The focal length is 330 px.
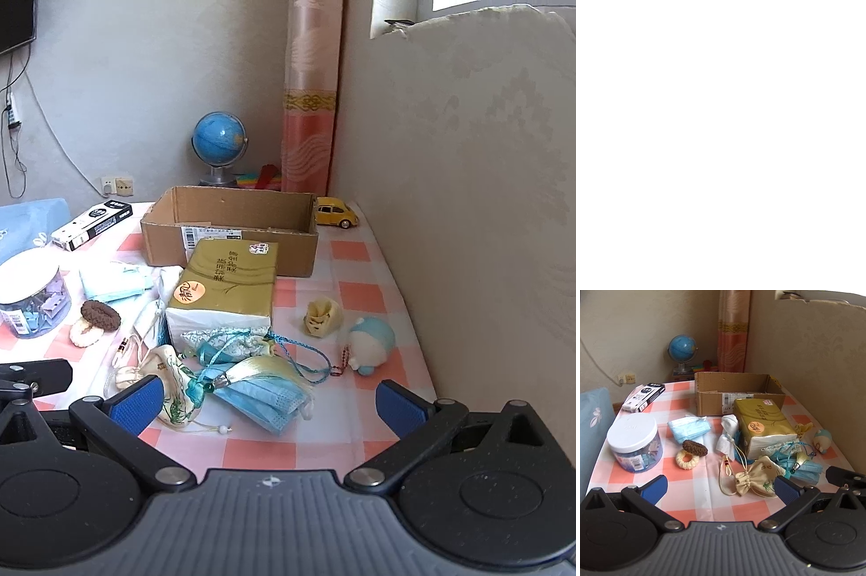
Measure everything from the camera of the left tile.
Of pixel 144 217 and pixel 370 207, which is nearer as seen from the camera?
pixel 144 217

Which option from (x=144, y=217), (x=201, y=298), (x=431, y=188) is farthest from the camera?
(x=144, y=217)

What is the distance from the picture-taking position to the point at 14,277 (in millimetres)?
290

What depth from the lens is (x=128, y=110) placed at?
1149 mm

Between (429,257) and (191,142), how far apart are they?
1.09m

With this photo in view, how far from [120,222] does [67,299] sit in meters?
0.24

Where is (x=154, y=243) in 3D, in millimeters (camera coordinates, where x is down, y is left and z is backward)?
(-60, 172, -402)

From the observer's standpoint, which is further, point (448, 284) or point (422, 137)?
point (422, 137)

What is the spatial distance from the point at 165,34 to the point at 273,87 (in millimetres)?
511

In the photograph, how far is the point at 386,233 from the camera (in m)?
0.50

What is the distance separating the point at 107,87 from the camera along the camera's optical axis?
1070mm

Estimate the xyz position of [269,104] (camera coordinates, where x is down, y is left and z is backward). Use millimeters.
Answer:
(-748, 66, -1199)

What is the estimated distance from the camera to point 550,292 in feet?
0.55

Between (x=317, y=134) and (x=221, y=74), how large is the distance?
571 millimetres

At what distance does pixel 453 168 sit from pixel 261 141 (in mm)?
1143

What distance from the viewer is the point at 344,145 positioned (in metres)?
0.81

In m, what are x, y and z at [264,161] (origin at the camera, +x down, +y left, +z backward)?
(-0.543, 0.096, -1.344)

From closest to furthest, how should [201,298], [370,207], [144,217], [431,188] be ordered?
[201,298] < [431,188] < [144,217] < [370,207]

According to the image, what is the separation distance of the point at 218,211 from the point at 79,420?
473mm

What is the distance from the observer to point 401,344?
1.125 ft

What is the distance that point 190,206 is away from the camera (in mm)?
508

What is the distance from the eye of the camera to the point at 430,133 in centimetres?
34.2

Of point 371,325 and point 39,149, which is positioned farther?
point 39,149
